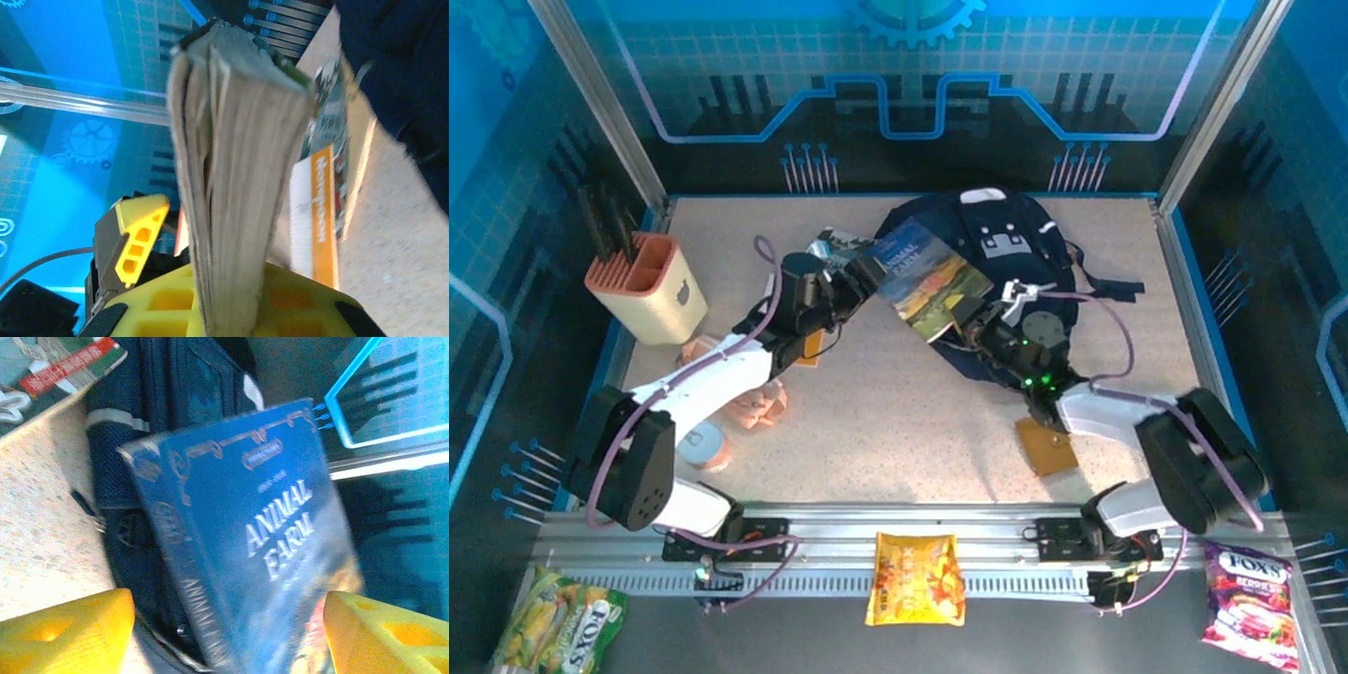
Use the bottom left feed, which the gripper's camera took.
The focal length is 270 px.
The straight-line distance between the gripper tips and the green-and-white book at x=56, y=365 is 22 centimeters.
